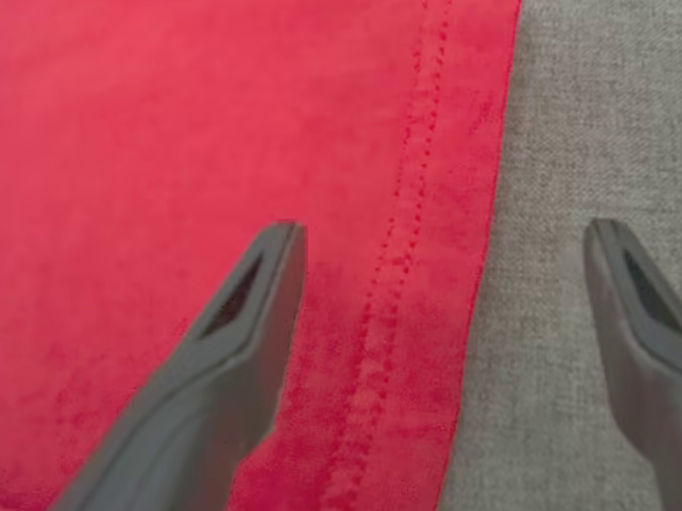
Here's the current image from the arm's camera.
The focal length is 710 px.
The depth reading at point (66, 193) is 0.14 m.
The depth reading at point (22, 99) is 0.15 m.
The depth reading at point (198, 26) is 0.15 m.
